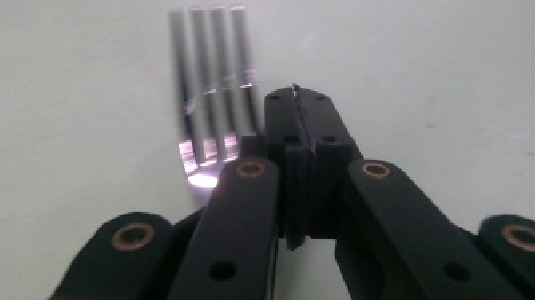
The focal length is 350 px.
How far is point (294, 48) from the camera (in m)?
0.11
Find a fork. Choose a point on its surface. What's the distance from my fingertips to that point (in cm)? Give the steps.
Where the fingertips would meet: at (285, 136), depth: about 10.8 cm
Fork: at (216, 72), depth: about 10.7 cm
Forward = object depth - fingertip depth = 10.7 - 10.8 = -0.1 cm
Right of the fingertips: about -2.1 cm
Down from the fingertips: about -2.0 cm
Distance = sqrt(forward^2 + right^2 + down^2) = sqrt((-0.1)^2 + (-2.1)^2 + (-2.0)^2) = 2.9 cm
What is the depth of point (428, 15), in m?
0.13
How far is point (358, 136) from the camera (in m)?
0.11
